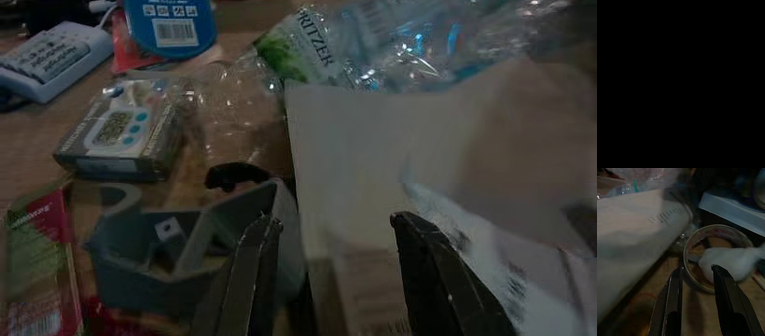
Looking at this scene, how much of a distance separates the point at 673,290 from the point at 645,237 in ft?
0.194

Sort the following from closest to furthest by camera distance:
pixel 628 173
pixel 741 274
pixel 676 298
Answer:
1. pixel 676 298
2. pixel 741 274
3. pixel 628 173

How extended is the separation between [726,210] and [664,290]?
0.123 metres

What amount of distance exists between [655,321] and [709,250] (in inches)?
4.56

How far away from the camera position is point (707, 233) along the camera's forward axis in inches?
7.18

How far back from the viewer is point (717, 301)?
0.091 m

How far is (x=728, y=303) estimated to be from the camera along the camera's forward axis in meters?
0.072

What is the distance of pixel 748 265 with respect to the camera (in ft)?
0.441

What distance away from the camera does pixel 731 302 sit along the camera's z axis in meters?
0.070

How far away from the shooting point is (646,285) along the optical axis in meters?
0.159

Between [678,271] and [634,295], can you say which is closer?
[678,271]

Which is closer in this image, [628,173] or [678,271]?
[678,271]

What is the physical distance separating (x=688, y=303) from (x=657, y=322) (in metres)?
0.092

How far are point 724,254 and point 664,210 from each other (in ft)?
0.256

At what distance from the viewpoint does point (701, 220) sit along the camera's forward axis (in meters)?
0.185

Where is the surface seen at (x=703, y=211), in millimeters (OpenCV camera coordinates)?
(29, -53, 186)

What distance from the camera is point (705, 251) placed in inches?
6.67

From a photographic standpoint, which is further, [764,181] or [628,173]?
[628,173]

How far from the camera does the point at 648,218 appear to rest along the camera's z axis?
0.432 feet

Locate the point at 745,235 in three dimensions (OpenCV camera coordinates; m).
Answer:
(0.078, -0.019, 0.166)

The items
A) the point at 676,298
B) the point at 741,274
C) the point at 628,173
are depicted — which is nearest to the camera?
the point at 676,298

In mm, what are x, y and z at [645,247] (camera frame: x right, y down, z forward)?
(-29, -4, 121)
